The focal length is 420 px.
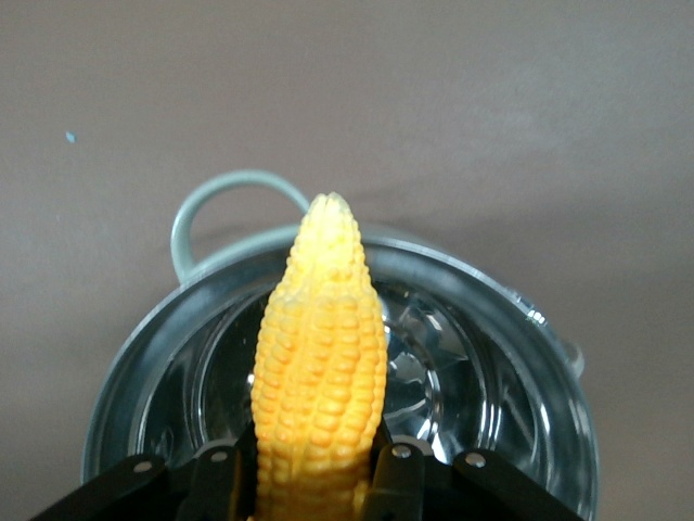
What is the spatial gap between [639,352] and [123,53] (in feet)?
1.435

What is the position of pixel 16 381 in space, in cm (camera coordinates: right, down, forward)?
(-25.2, 9.0, 31.5)

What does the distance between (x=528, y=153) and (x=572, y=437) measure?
19.6 centimetres

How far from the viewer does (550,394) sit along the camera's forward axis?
0.188 meters

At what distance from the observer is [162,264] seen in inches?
12.09

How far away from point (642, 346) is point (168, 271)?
1.185 ft

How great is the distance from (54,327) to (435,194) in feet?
0.981

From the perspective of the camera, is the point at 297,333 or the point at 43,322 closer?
the point at 297,333

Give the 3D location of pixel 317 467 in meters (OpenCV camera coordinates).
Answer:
(-0.009, 0.054, 0.111)

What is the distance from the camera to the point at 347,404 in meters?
0.114

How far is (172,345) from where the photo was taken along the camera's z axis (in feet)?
0.544

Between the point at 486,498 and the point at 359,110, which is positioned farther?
the point at 359,110

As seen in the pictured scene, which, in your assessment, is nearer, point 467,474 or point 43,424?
point 467,474

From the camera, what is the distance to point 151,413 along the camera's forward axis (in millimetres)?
173

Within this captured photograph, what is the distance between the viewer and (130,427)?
0.166 m

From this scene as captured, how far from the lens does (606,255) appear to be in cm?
31.0

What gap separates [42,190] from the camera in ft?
0.985

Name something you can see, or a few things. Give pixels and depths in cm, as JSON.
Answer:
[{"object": "yellow corn", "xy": [320, 357], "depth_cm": 11.4}]
